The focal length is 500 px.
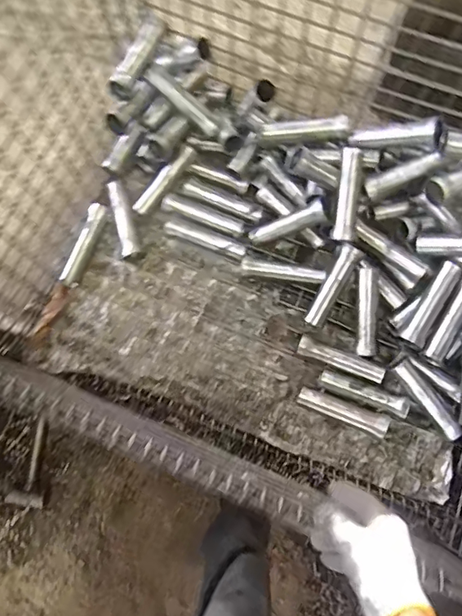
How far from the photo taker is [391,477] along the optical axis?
1.01 metres

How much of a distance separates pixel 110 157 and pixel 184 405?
55.9cm

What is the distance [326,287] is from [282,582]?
649 millimetres

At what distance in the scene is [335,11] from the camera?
827 mm

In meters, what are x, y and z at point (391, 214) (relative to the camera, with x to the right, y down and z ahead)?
(0.338, -0.198, 1.045)

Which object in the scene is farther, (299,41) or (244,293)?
(244,293)

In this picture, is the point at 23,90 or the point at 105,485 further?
the point at 105,485

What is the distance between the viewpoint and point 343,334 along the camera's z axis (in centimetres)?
106.6

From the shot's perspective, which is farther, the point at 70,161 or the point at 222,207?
the point at 222,207

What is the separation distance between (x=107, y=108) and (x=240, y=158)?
291 mm

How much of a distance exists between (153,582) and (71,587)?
0.589 ft

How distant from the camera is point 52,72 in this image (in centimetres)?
80.9

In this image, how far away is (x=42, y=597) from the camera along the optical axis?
109.8 cm

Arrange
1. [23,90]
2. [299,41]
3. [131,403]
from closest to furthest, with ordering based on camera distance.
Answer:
1. [23,90]
2. [299,41]
3. [131,403]

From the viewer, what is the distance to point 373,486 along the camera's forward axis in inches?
39.57

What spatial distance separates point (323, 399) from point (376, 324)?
0.20m

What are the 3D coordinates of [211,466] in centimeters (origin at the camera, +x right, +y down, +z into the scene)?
(-2.8, 22.0, 69.5)

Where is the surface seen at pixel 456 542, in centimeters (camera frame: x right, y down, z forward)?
(41.5, 43.1, 91.8)

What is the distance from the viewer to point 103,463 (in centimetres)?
115.1

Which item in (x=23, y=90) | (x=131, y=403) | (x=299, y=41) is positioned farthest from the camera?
(x=131, y=403)

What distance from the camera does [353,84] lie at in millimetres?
953

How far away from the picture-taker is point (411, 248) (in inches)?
40.33

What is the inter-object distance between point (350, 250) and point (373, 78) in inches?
12.96
